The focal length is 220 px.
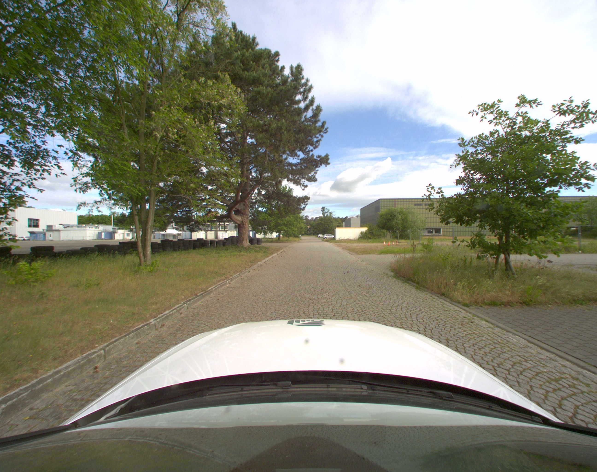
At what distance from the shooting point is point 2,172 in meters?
5.30

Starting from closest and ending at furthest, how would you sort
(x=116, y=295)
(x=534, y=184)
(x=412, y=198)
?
(x=116, y=295) → (x=534, y=184) → (x=412, y=198)

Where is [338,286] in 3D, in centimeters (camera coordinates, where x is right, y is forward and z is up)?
(109, 670, -152)

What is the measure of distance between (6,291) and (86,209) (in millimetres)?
3461

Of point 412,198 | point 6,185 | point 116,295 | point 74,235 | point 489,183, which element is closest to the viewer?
point 116,295

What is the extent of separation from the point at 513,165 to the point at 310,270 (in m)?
7.27

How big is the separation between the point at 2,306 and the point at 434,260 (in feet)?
42.2

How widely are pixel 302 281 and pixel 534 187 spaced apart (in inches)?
291

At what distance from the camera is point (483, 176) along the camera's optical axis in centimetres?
679

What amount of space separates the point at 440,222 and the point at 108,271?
11.4 m

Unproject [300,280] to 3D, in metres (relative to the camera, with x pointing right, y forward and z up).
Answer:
(-0.07, 7.46, -1.52)

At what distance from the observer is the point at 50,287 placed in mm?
5345

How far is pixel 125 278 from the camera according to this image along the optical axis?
6.62 m

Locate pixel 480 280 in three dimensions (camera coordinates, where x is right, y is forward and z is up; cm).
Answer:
(461, 578, -117)

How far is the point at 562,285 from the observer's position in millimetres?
5562

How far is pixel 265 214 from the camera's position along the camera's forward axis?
43.1m

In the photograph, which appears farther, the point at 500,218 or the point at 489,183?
the point at 489,183

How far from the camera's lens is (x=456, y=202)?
709cm

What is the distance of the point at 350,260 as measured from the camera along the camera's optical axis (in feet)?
43.0

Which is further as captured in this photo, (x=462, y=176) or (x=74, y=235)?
(x=74, y=235)

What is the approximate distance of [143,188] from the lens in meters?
7.68

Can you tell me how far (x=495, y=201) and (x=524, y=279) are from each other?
2.42 meters
